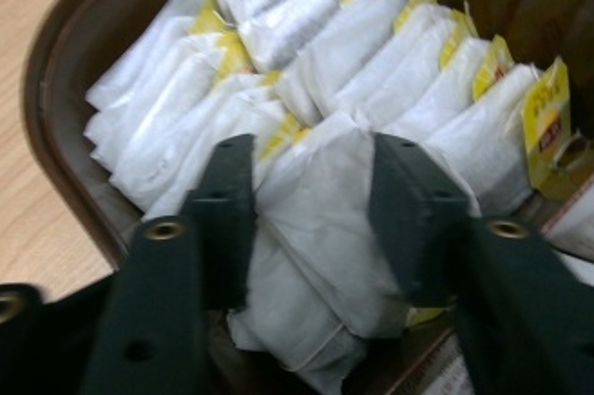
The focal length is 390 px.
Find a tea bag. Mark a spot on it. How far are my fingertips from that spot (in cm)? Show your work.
Where the fingertips would meet: pixel (323, 184), depth ≈ 11.2 cm
Tea bag: pixel (446, 100), depth ≈ 11.0 cm
Ahead = object depth - fingertip depth = 11.0 - 11.2 = -0.2 cm
Right of the fingertips ≈ 3.5 cm
Down from the fingertips ≈ -2.4 cm
Total distance = √(ahead² + right² + down²) = √((-0.2)² + 3.5² + (-2.4)²) = 4.2 cm
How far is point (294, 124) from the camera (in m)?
0.119
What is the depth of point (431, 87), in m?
0.112
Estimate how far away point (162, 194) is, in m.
0.113
